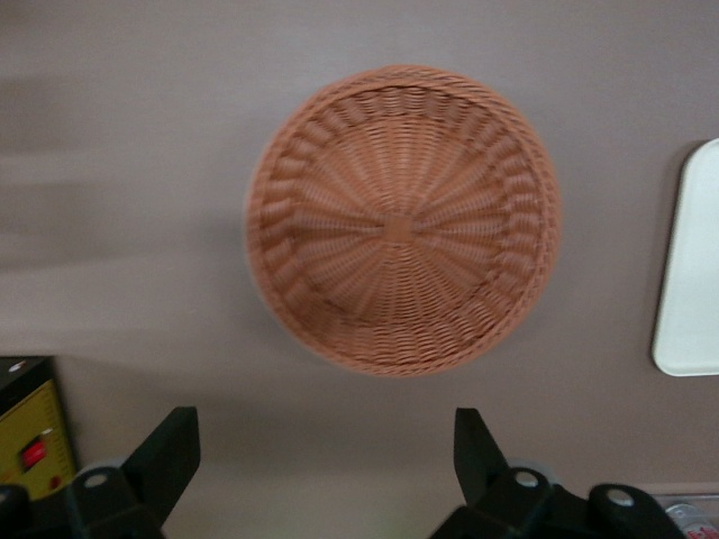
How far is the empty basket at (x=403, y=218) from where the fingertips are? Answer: 0.312 meters
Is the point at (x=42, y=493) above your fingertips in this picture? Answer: no
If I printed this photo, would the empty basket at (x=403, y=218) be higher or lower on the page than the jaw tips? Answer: higher
